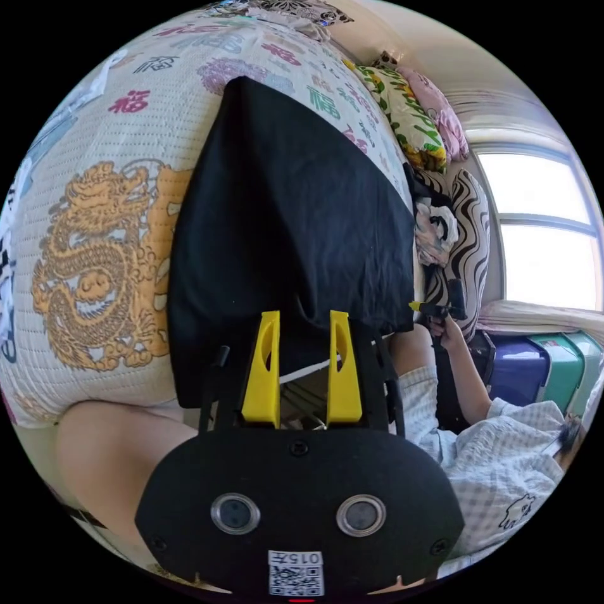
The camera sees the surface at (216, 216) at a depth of 13.1 centimeters.
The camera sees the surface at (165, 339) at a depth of 11.5 centimeters.
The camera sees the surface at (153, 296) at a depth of 10.9 centimeters.
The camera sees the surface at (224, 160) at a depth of 12.5 centimeters.
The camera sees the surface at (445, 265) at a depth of 65.8 centimeters.
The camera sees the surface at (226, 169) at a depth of 12.8 centimeters.
